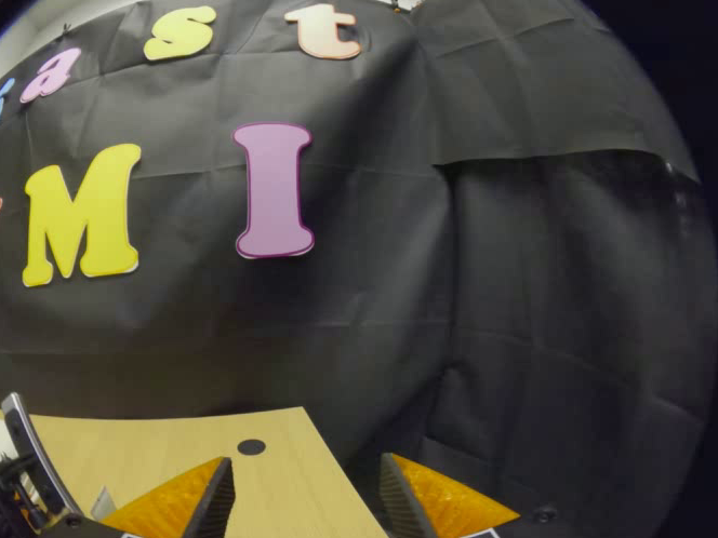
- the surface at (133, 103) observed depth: 663 mm
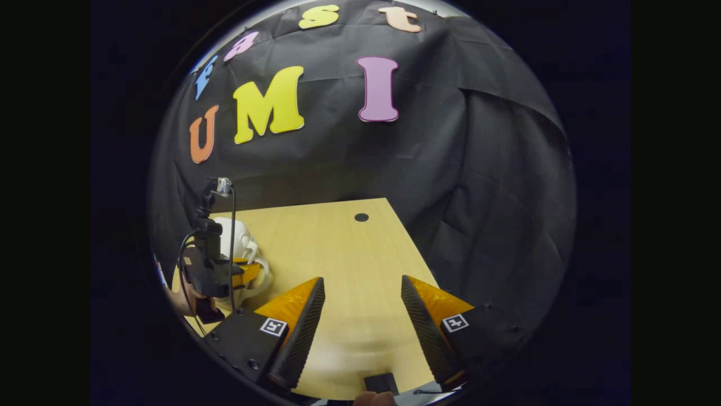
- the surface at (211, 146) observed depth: 570 mm
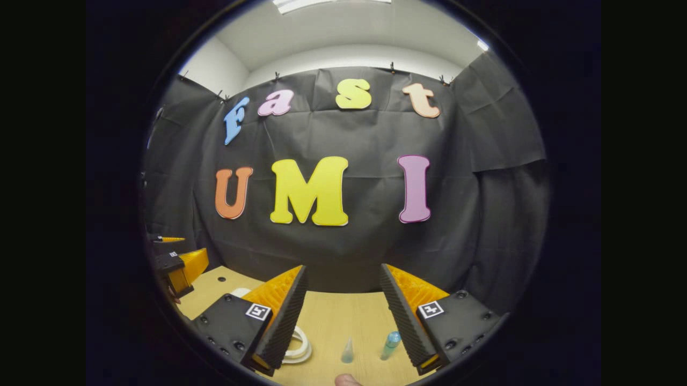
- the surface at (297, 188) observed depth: 805 mm
